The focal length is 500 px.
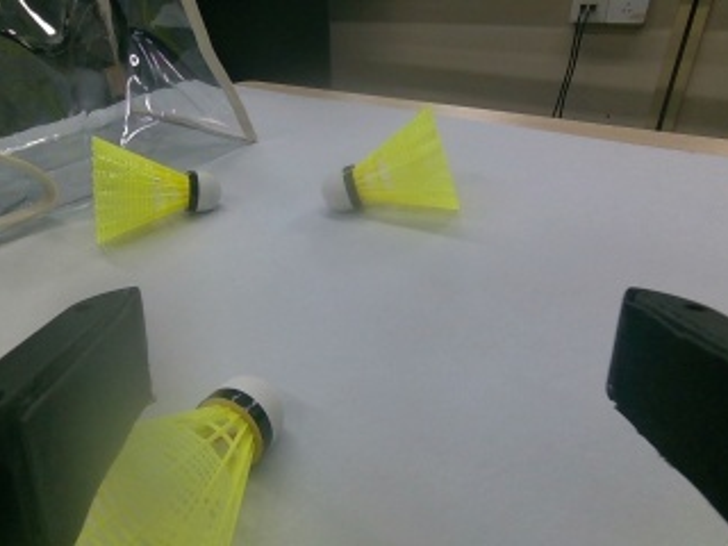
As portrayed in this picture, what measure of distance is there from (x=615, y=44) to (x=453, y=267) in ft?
4.41

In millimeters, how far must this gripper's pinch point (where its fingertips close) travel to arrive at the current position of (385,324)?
112

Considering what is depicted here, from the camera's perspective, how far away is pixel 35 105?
1.026 ft

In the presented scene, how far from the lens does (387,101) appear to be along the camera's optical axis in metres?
0.59

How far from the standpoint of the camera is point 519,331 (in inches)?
8.53

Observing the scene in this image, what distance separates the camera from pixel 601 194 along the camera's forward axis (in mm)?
320

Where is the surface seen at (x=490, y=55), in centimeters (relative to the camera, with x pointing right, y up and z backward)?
(36.7, 63.7, -147.1)

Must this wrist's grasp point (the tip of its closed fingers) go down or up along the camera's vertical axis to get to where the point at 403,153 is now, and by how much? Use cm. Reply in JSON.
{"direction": "up", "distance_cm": 7.8}

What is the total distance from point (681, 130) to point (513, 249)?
135.1 cm

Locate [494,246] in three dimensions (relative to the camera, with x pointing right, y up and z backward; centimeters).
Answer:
(7.0, 1.4, -27.3)

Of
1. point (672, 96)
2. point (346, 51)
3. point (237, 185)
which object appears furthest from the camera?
point (346, 51)

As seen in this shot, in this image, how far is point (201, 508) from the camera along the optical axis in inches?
4.59

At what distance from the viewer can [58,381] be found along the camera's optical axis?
61 mm

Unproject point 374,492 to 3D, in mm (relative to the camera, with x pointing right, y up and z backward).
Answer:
(3, -69, -156)

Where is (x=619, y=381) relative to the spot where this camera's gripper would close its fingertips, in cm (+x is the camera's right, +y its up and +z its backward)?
(4.2, -1.0, 2.7)

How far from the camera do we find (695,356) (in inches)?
2.80

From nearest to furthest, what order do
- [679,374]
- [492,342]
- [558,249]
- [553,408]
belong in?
[679,374], [553,408], [492,342], [558,249]

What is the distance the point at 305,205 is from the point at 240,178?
0.253 ft

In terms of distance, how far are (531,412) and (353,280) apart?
10.8cm

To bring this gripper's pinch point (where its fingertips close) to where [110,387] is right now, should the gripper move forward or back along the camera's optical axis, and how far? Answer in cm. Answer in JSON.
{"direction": "back", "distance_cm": 3.8}

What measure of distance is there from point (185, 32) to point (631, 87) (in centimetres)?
132.5

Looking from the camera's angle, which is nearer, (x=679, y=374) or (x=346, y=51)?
(x=679, y=374)

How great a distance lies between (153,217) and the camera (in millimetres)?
306

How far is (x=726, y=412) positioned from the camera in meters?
0.07

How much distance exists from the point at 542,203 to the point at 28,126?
0.34 m

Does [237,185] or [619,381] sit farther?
[237,185]
